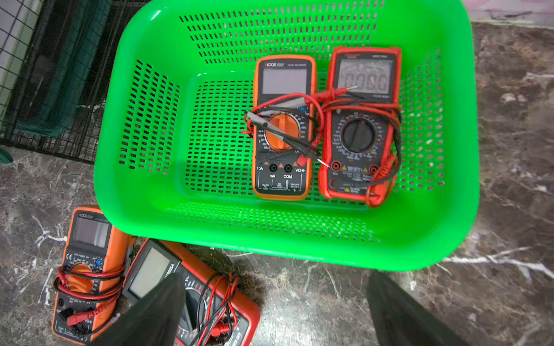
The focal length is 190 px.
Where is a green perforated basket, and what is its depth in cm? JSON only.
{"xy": [284, 249], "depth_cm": 17.5}
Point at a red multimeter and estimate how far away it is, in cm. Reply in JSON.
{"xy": [359, 126], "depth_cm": 21.4}
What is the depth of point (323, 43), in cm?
25.5
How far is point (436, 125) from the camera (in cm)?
18.7
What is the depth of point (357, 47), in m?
0.229
